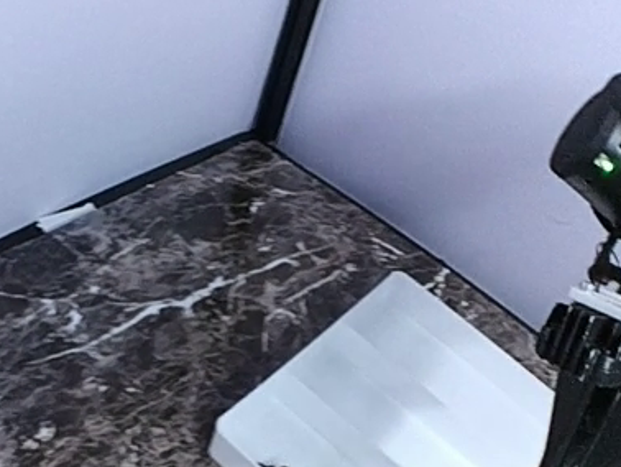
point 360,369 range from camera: 479 mm
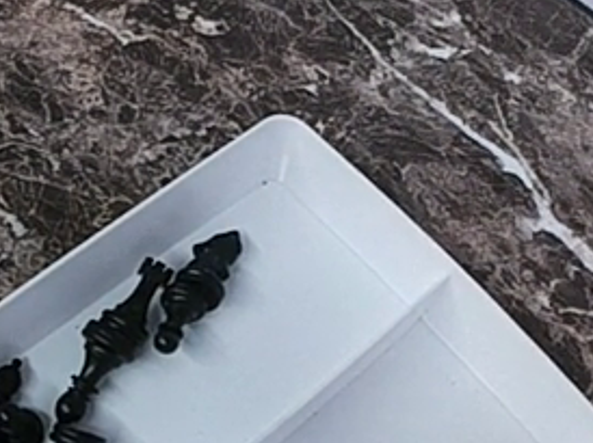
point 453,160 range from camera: 310 mm
